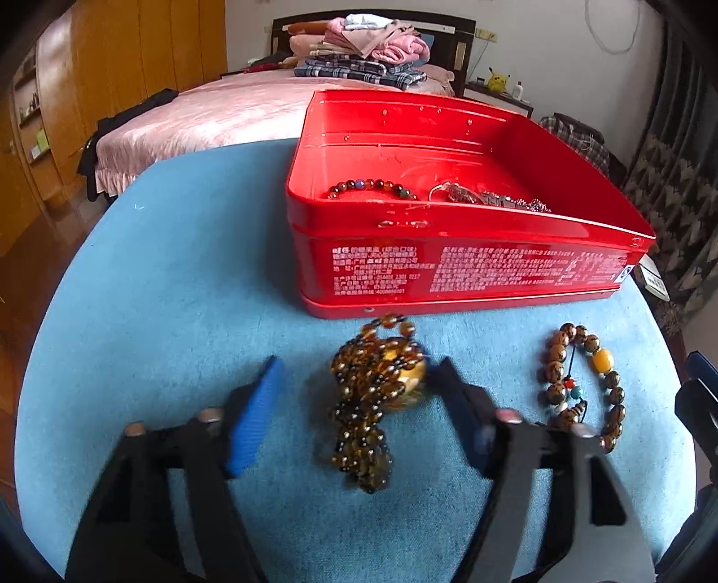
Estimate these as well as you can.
Distance of the yellow pendant @ (410,378) from camera < 0.07m? True or false? Answer: false
Depth to the open red tin @ (448,269), please. Answer: approx. 0.114m
Is the blue table cover @ (179,291) further away from the camera than pixel (170,433)? True or false? Answer: true
Find the depth of pixel (374,151). Answer: approx. 0.267m
Looking at this photo, what's the depth of pixel (240,339)? Answer: approx. 0.127m
For this image, determine the depth of pixel (330,490). Answer: approx. 0.088m
Can you tell if pixel (149,397) is more than 0.05m away from the camera? True or false? Answer: true
